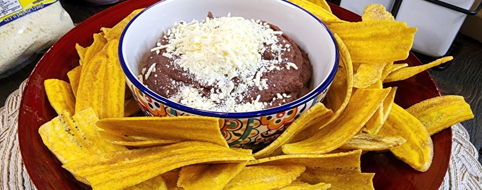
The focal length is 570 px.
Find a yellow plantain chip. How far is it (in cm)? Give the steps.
Pixel: (167, 128)
Edge pixels: (97, 123), (220, 131)
Span in the image = √((220 - 97)² + (131 - 123)²) = 123 px
Physical span ≈ 9.2 cm
Depth = focal length × physical span / span in the image = 570 × 9.2 / 123 = 42.6 cm
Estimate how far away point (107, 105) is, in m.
0.469
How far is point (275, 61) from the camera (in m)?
0.468
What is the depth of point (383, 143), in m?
0.450
